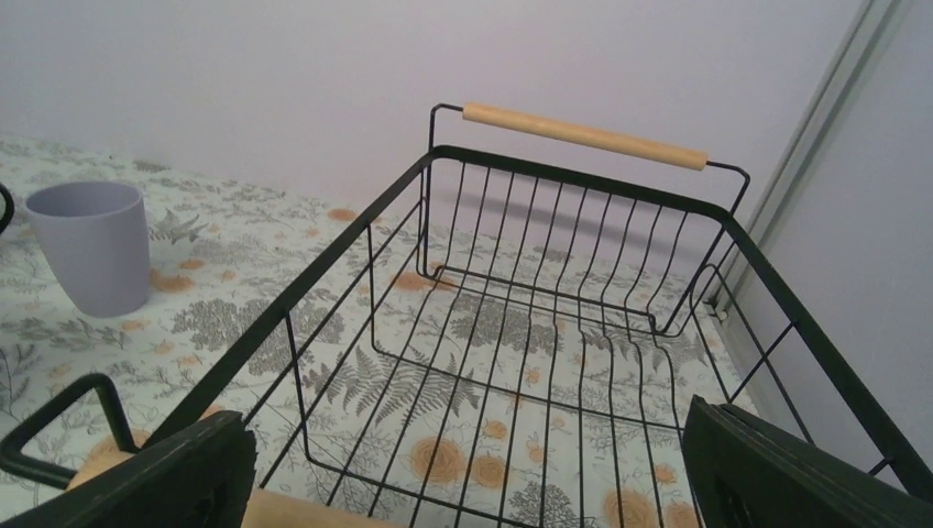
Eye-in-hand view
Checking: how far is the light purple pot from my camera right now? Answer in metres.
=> The distance from the camera to the light purple pot comes out to 0.371 metres.
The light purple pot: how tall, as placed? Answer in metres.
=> In this pose, the height of the light purple pot is 0.107 metres.
